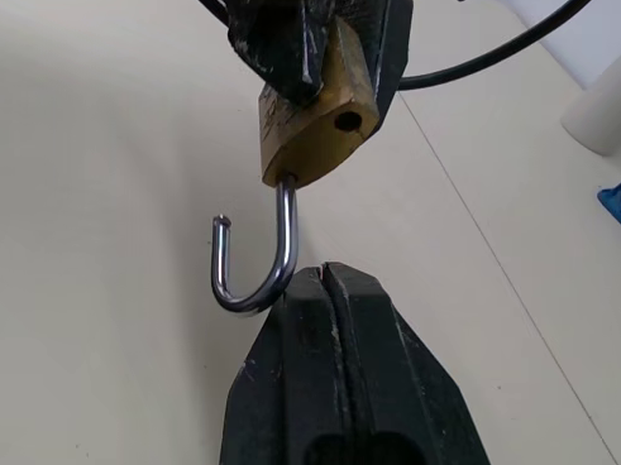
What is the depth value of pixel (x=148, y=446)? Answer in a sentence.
It's about 19.4 cm away.
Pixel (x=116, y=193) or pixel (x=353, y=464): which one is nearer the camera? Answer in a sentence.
Pixel (x=353, y=464) is nearer.
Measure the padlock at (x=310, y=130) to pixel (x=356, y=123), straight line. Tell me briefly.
About 0.8 cm, straight-line.
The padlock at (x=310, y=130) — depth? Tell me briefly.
Roughly 8.5 cm.
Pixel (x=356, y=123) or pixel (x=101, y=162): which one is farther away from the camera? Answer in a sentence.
Pixel (x=101, y=162) is farther.
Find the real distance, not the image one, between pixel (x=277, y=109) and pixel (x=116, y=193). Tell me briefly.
Straight line: 20.1 cm.
